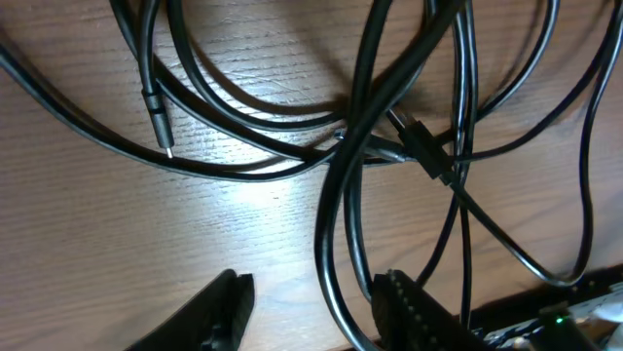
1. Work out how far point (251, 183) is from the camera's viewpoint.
Looks like 168 millimetres.
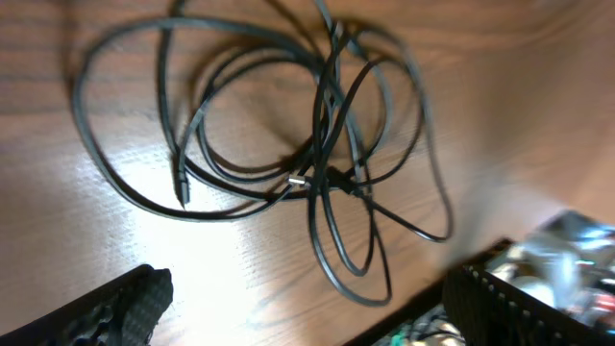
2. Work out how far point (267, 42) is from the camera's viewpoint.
Looks like 193 millimetres.
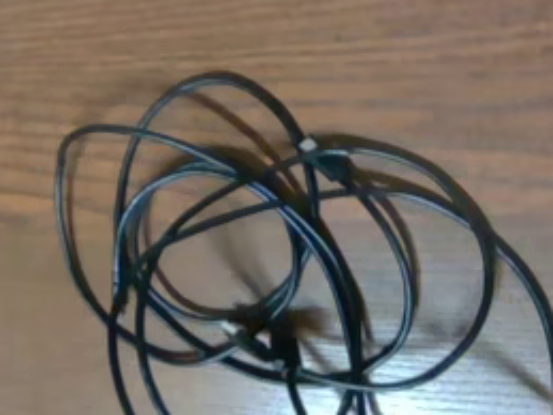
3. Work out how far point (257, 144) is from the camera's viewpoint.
Looks like 387 millimetres.
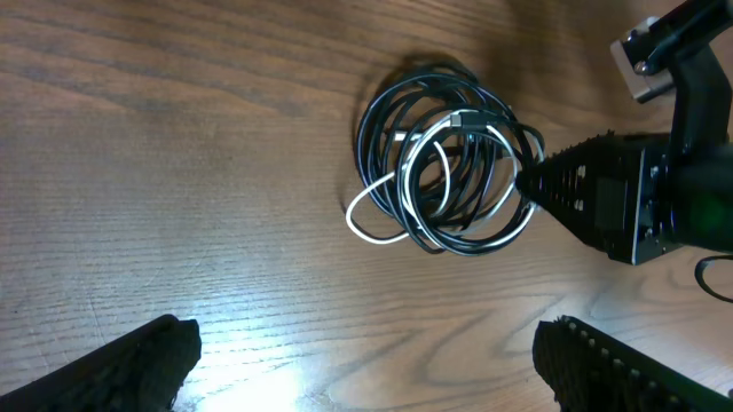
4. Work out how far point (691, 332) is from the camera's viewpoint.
Looks like 564 millimetres.
